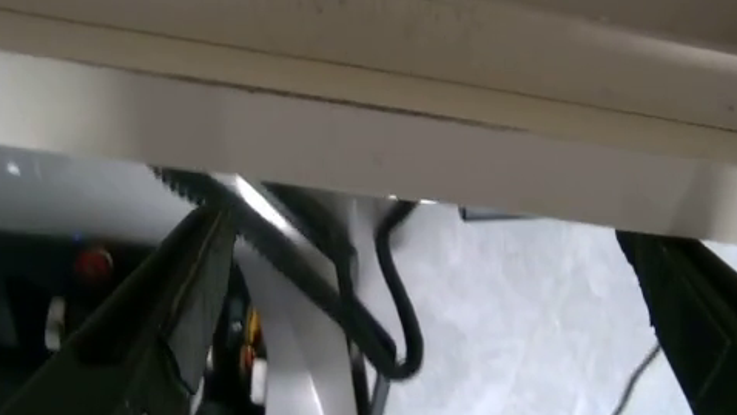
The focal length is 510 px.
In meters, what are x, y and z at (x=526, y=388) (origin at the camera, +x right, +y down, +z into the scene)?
(0.304, 0.347, 0.937)

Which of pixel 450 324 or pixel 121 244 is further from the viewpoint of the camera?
pixel 450 324

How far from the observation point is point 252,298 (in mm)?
494

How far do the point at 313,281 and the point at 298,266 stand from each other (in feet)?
0.077

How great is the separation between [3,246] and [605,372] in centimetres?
93.4

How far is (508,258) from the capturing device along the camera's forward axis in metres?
0.786

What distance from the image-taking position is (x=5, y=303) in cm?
50.0

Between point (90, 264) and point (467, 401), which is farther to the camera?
point (467, 401)

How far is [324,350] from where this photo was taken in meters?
0.538

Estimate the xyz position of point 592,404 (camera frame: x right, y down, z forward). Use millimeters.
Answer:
(445, 392, 958)

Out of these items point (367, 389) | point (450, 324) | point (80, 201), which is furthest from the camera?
point (450, 324)

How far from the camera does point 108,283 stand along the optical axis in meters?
0.480

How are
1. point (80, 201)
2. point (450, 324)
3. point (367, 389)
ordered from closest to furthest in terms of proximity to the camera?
point (80, 201) → point (367, 389) → point (450, 324)

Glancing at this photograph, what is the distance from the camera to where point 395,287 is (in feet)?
2.350

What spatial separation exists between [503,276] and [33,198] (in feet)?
2.068

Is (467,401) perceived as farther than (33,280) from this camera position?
Yes

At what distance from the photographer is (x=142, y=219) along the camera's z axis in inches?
17.72

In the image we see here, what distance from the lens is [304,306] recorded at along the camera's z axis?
1.649ft

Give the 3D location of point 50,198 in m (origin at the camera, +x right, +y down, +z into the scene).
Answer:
(-0.273, -0.008, 0.445)

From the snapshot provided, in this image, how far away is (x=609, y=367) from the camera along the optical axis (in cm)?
90.3

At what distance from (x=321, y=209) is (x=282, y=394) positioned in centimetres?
22.8

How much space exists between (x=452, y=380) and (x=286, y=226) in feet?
2.009

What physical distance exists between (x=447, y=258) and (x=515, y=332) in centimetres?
20.8
